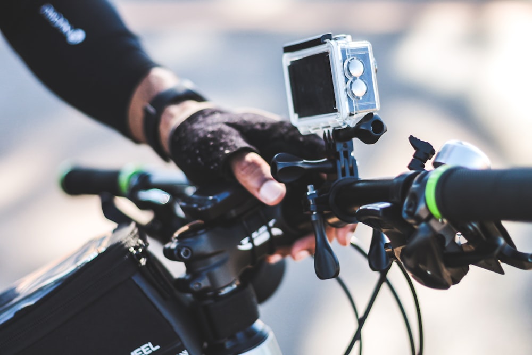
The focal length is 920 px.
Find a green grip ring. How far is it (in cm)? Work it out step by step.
Location: (432, 190)
Endpoints: (431, 213), (438, 166)
Apparent span = sqrt((438 - 431)^2 + (213 - 166)^2) = 48 px
Physical span: about 3.0 cm
Distance = focal length * physical span / apparent span = 920 * 3.0 / 48 = 57.5 cm
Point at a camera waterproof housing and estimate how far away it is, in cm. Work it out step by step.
Location: (329, 82)
Endpoints: (301, 132), (350, 36)
Apparent span = sqrt((350 - 301)^2 + (132 - 36)^2) = 108 px
Physical span: about 8.0 cm
Distance = focal length * physical span / apparent span = 920 * 8.0 / 108 = 68.1 cm
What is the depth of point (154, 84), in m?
0.954
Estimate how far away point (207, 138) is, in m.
0.782
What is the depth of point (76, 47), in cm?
98.8
